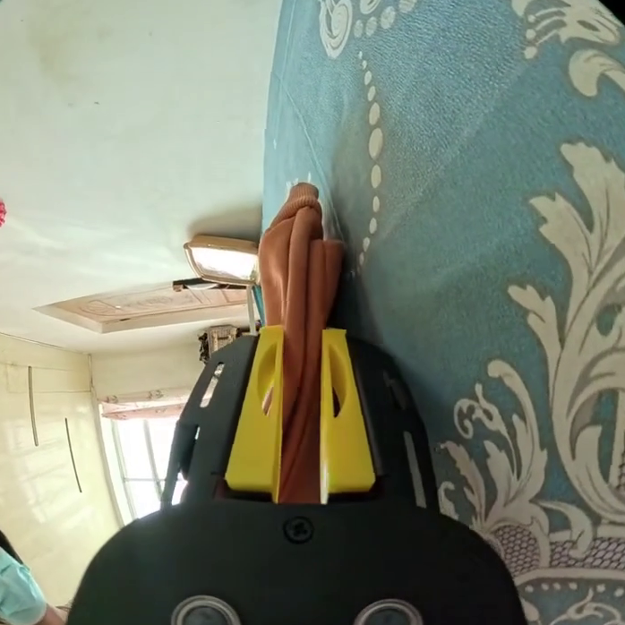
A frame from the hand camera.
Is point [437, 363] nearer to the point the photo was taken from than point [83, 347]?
yes
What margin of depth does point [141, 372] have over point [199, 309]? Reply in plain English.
0.71 meters farther.
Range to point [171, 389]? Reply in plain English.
3.54 meters from the camera.
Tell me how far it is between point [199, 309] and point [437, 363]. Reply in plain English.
It comes to 2.99 meters.
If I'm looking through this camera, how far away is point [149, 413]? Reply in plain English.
3.37 meters or so.
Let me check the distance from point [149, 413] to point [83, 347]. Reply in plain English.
~1.52 meters
